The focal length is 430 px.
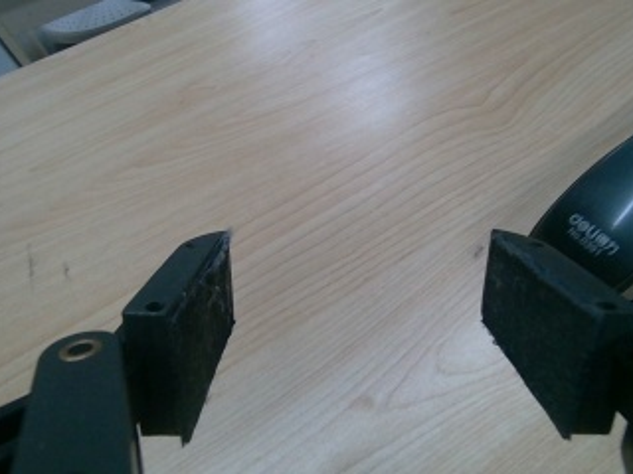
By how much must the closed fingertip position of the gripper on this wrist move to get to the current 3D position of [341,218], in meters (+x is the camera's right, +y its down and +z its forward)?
(0.005, -0.018, 0.138)

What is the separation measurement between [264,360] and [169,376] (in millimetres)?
139

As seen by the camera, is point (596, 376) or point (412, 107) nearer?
point (596, 376)

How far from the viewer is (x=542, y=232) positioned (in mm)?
179

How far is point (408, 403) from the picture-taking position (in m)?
0.185

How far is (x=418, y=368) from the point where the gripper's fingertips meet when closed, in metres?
0.102

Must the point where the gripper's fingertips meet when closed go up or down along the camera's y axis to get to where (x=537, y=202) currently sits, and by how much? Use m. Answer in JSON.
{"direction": "up", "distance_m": 0.027}

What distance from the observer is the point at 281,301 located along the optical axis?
0.739 ft

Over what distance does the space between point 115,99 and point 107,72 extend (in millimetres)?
54

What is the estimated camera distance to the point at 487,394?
0.182 m

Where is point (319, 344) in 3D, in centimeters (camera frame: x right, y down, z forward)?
(0.1, 5.2, 20.7)

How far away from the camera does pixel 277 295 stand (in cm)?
22.8

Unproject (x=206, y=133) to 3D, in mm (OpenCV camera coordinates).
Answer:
(-82, -78, 321)

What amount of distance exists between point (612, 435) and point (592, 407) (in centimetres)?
12.7

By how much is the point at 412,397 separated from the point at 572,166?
0.166 meters

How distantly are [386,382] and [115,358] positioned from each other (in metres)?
0.149

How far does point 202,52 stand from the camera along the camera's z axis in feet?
1.295

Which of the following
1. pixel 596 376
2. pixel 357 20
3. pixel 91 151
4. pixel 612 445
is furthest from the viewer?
pixel 357 20

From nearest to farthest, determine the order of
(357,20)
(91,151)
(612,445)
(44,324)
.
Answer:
(612,445)
(44,324)
(91,151)
(357,20)

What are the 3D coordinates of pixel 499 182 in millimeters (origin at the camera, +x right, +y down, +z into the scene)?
(107, -32, 250)

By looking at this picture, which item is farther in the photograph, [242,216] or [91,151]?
[91,151]

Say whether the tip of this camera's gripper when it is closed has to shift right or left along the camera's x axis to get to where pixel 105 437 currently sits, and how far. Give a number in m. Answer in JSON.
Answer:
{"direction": "left", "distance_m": 0.034}

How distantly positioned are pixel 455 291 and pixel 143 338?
0.567 feet

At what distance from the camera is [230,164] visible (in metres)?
0.295

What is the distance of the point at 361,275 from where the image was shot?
0.744 feet

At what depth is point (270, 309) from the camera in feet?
0.733
